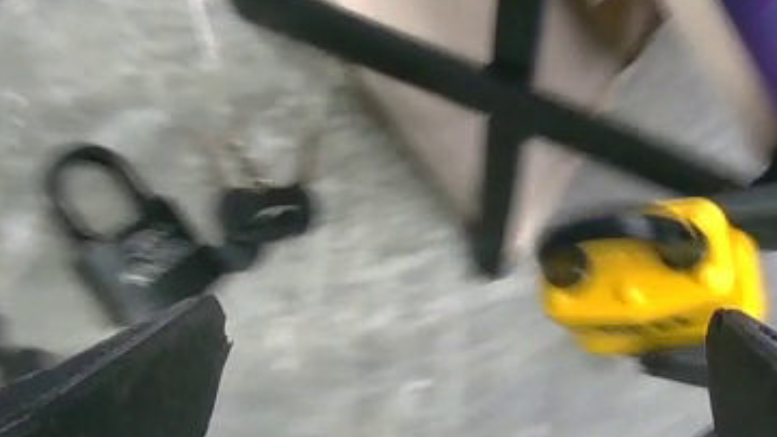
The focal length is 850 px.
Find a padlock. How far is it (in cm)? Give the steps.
Position in the image: (150, 267)
Opposite edges: (74, 265), (165, 199)
Size in pixels = √((165 − 74)² + (265 − 199)²) = 112 px
Real size ≈ 4.8 cm
Distance from the camera = focal length × real size / size in pixels = 850 × 4.8 / 112 = 36.4 cm
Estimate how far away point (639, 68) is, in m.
0.77
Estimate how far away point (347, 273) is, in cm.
48.7
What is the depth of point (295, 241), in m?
0.47
